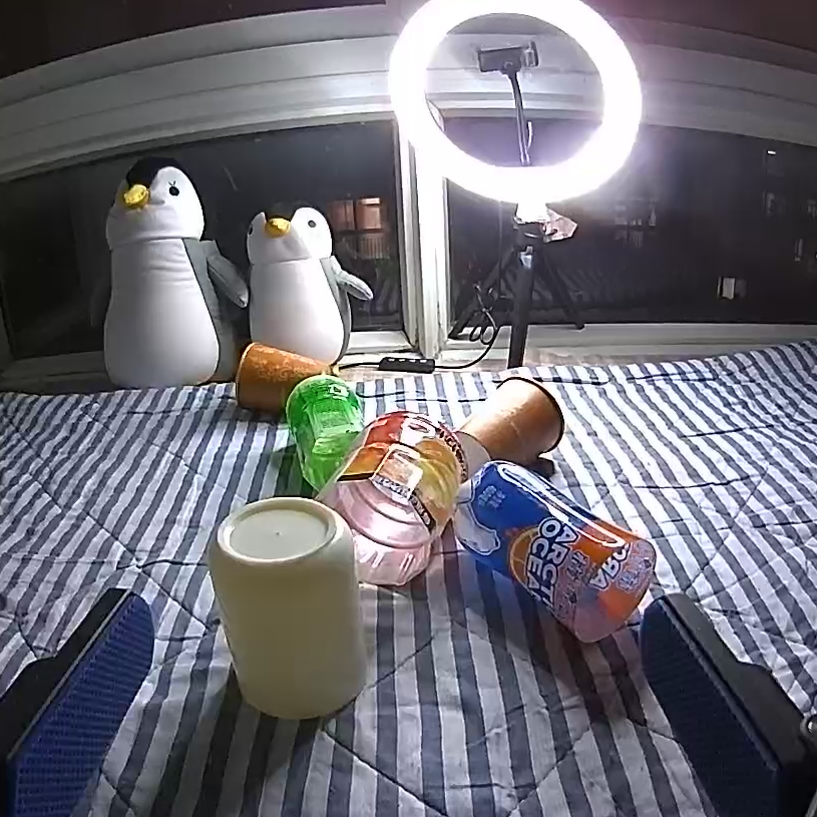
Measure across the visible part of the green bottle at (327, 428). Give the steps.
Physical size ≈ 6.1 cm
Edges: (293, 439), (362, 419)
Size in pixels = √((362 - 293)² + (439 - 419)²) = 72 px
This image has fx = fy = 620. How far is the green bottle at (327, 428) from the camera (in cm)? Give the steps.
Depth = focal length × physical size / size in pixels = 620 × 6.1 / 72 = 52.5 cm
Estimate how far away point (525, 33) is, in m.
0.632
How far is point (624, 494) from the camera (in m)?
0.478
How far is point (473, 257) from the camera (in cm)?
80.9
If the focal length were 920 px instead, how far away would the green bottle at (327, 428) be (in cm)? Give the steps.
Depth = focal length × physical size / size in pixels = 920 × 6.1 / 72 = 77.9 cm
